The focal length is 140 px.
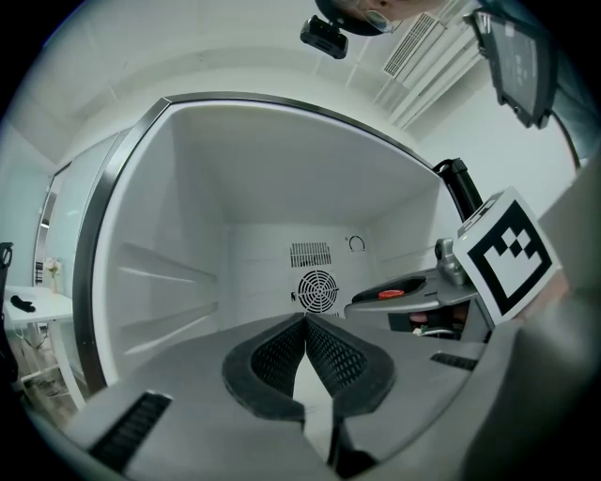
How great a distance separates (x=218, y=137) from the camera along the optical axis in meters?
0.095

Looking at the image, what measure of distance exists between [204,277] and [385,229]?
35.3cm

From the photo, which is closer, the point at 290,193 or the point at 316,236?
the point at 290,193

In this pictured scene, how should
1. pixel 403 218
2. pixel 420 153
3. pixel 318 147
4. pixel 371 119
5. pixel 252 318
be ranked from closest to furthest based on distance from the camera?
pixel 318 147 → pixel 252 318 → pixel 403 218 → pixel 371 119 → pixel 420 153

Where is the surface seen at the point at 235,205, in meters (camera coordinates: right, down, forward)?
(-0.098, -0.053, 0.193)

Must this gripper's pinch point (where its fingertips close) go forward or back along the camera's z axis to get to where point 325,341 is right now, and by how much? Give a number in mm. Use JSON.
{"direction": "back", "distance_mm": 32}

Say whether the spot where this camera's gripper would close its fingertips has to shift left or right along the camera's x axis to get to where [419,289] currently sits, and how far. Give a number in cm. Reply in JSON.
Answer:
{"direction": "right", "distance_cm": 11.1}

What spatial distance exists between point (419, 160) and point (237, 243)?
0.327 meters

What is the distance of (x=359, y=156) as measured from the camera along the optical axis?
0.138 metres

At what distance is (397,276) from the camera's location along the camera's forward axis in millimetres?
270

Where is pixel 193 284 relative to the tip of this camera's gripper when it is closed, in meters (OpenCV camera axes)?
(-0.116, -0.010, 0.009)

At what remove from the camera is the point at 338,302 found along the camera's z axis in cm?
26.8

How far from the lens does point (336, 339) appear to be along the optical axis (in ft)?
0.233

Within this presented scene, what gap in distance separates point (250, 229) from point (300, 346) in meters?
0.217

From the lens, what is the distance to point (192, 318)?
10.4cm

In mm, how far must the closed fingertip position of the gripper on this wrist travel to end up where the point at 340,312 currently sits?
192

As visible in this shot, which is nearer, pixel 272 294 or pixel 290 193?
pixel 290 193

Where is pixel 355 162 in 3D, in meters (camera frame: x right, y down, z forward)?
(0.062, -0.091, 0.146)

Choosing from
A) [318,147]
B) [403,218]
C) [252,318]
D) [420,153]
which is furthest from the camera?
[420,153]

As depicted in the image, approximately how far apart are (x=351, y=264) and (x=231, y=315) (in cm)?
25.9

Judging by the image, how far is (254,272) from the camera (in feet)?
0.786

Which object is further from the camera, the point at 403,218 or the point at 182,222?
the point at 403,218

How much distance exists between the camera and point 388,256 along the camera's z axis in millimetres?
296

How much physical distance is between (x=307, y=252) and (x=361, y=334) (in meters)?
0.216

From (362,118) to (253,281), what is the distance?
6.008 ft

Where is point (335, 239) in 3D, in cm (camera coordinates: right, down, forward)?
(7.5, -0.4, 31.2)

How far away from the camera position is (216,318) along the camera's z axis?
17.1 centimetres
